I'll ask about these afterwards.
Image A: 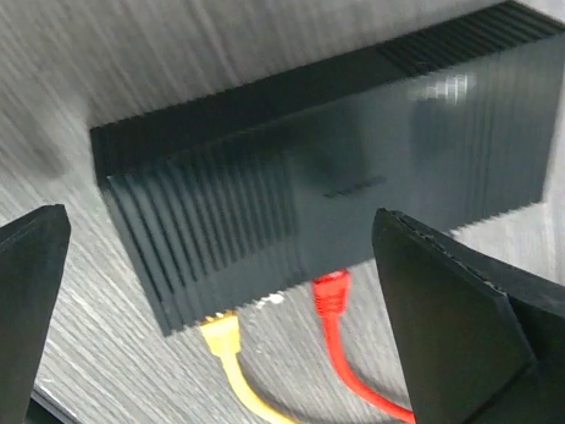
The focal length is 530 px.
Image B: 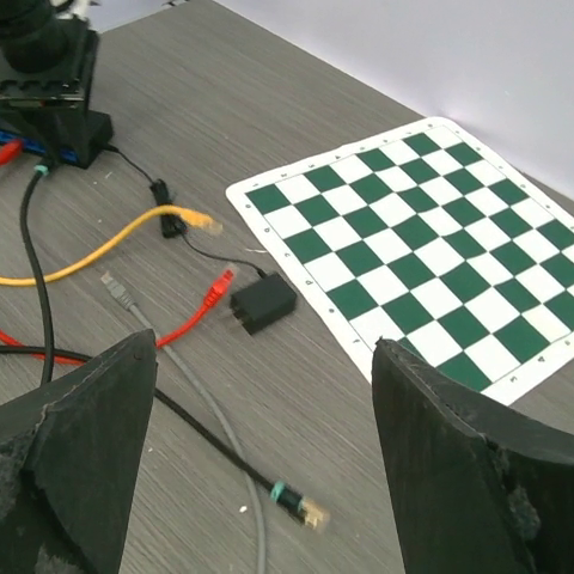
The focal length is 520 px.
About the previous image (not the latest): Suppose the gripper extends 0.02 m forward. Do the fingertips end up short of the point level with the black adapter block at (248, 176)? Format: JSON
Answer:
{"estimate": false}
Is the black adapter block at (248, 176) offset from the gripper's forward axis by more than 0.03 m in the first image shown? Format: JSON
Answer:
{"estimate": false}
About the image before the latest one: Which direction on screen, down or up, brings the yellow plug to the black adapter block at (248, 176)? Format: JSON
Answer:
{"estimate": "up"}
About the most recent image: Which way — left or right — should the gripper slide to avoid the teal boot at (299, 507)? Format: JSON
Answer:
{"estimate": "left"}
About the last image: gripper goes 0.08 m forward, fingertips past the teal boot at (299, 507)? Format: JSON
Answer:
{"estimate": true}
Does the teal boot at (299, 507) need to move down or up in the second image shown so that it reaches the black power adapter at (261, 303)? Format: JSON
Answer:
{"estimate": "up"}
